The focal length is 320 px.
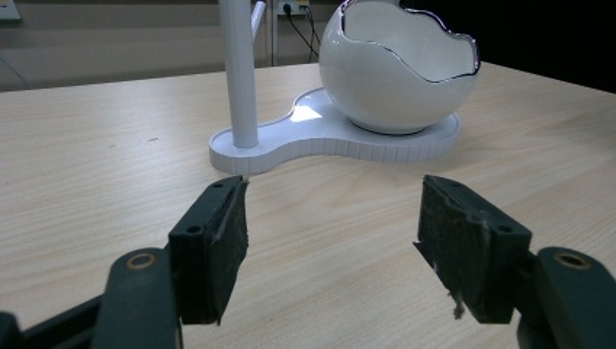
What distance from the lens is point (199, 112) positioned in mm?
338

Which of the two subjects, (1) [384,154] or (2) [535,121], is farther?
(2) [535,121]

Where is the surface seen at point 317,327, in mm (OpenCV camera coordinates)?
(5, 66, 135)

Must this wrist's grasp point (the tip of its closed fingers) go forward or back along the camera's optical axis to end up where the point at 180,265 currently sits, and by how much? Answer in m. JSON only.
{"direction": "back", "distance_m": 0.043}

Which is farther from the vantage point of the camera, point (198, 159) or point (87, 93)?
point (87, 93)

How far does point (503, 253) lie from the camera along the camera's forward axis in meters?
0.068

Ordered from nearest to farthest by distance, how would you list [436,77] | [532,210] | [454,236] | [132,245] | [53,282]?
1. [454,236]
2. [53,282]
3. [132,245]
4. [532,210]
5. [436,77]

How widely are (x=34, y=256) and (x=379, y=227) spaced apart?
0.188 meters

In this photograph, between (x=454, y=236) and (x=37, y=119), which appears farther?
(x=37, y=119)

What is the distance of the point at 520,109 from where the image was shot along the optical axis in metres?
0.385

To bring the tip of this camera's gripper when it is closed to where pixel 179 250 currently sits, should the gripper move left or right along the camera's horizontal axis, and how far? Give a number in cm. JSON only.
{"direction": "left", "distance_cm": 3.9}

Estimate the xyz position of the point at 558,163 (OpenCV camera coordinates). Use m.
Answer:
(0.220, -0.009, 0.272)

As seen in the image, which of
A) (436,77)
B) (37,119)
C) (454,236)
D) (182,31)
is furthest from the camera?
(182,31)

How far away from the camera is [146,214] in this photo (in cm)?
19.3

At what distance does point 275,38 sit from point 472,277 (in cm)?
156.7

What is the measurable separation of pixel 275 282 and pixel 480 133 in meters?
0.271

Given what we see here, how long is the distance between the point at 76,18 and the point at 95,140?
1247mm

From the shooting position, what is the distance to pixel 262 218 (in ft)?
0.637

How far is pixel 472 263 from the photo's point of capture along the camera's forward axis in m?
0.074

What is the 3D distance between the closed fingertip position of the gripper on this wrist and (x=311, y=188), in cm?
11.2

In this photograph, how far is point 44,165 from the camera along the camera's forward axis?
9.27 inches

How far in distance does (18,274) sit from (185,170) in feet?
0.363

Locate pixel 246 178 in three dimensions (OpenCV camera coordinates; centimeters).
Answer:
(-4.5, 0.3, 23.3)

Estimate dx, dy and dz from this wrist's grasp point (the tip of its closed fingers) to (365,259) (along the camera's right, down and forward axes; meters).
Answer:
(0.021, 0.040, 0.057)

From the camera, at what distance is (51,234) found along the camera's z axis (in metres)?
0.174

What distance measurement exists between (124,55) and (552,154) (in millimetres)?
1482

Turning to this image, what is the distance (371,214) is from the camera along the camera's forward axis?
0.203 metres
